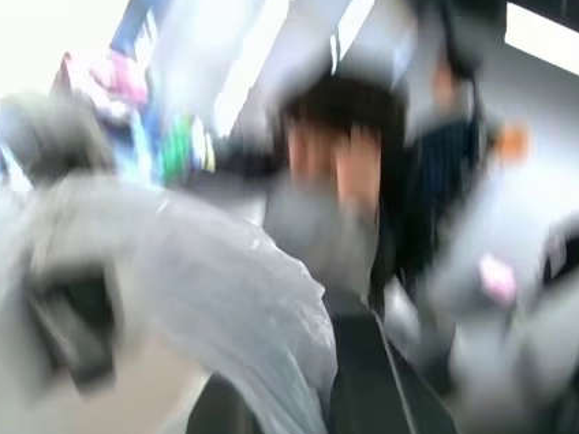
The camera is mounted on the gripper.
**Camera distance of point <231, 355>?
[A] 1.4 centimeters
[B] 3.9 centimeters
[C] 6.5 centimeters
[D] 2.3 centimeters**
C

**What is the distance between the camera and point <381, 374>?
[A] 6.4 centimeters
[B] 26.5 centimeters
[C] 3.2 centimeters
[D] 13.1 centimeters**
A

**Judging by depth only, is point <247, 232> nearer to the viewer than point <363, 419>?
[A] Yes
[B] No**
B

